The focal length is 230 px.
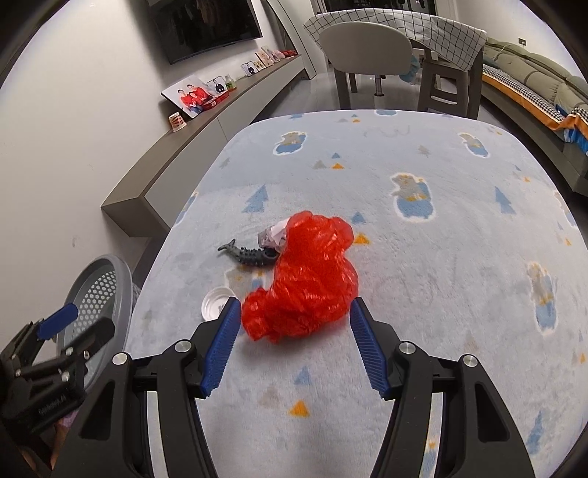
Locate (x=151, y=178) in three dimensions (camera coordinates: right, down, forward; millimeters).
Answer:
(-465, -237, 599)

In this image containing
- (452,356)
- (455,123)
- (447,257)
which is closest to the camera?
(452,356)

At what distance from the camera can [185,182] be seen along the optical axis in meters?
0.74

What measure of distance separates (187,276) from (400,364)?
25.0 cm

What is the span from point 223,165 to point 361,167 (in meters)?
0.25

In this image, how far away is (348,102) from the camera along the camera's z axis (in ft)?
3.15

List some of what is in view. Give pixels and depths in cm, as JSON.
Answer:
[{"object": "dark fish-skeleton toy", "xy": [246, 254], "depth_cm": 23.7}, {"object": "paper wad", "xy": [272, 234], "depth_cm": 21.8}, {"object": "crumpled red plastic bag", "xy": [305, 287], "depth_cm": 15.5}]

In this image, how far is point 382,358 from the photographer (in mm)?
72

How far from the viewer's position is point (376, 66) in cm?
59.3

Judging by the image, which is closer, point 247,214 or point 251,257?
point 251,257

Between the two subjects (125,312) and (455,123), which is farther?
(455,123)

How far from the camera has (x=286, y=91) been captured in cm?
200.9

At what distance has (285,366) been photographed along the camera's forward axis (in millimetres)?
174

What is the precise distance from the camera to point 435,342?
15.3cm

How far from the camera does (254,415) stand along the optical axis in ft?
0.50

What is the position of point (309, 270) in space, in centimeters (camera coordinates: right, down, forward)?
(1.1, 1.3, 16.0)

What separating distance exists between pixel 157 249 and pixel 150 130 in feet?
1.93

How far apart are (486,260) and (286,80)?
2.11 meters
